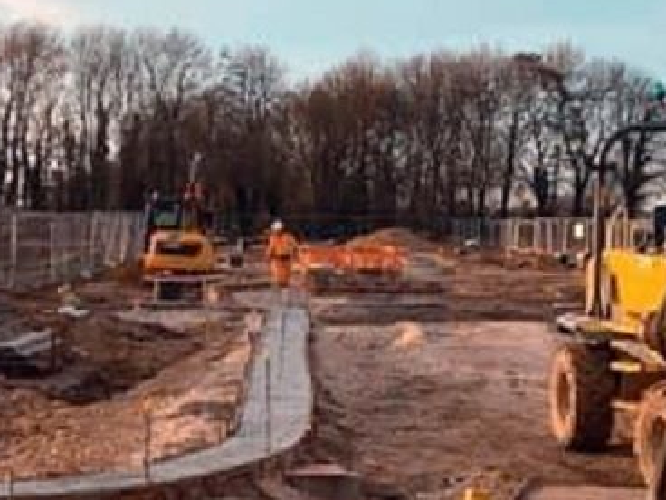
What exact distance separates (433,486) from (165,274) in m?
22.6

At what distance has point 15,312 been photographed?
2940 centimetres

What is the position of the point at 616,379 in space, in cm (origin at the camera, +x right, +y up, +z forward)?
(200, -92, 1382)

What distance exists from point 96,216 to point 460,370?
29.5 metres

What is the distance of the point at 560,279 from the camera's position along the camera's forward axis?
47448mm

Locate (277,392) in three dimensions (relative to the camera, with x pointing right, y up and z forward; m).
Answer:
(-0.46, -1.19, 16.40)

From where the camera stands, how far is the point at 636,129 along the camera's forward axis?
880 centimetres

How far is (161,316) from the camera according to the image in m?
30.4

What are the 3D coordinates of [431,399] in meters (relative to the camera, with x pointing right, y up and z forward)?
(0.93, -1.40, 18.40)

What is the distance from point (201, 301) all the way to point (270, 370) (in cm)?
1642

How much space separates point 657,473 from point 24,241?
35613mm

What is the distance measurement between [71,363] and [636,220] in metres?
7.09

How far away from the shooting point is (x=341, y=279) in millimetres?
42876

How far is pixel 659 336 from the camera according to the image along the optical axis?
4.76 metres

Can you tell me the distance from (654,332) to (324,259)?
1644 inches

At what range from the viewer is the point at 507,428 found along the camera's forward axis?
15997mm

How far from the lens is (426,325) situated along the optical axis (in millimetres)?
28119

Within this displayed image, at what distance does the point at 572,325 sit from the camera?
13.6m
